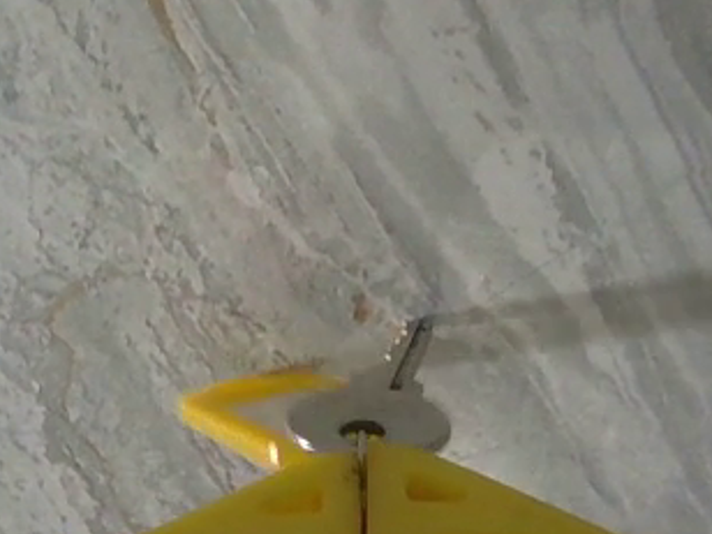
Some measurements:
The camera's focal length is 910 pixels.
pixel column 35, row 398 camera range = 16 centimetres
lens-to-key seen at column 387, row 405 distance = 12 centimetres
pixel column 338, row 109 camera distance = 13 centimetres
